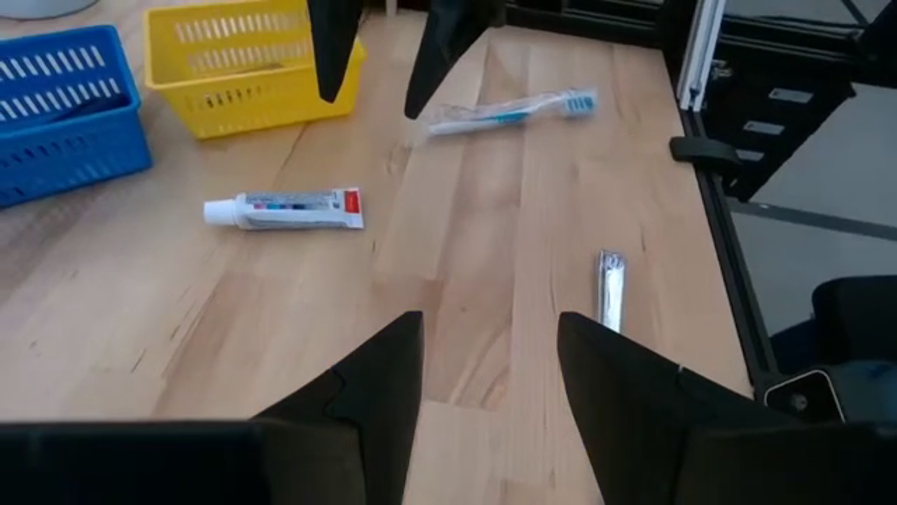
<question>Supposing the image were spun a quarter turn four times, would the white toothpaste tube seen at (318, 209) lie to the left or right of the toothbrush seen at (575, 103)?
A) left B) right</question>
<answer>A</answer>
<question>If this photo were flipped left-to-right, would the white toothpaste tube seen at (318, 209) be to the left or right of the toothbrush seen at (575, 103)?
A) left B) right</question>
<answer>B</answer>
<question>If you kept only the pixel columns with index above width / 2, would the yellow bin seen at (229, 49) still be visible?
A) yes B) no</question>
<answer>B</answer>
